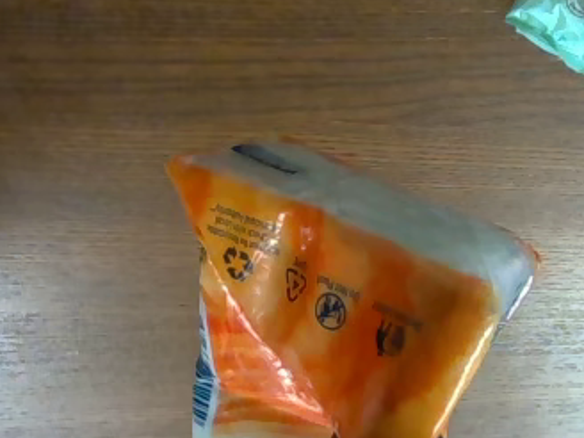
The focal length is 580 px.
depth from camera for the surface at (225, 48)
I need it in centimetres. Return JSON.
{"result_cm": 24.7}
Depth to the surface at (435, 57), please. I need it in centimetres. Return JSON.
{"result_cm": 24.4}
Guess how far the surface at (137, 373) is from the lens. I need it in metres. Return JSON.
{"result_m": 0.320}
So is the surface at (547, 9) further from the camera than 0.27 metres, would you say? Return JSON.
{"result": false}
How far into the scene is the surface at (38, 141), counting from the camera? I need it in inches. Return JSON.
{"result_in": 10.5}
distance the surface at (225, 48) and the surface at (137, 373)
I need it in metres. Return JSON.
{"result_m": 0.176}
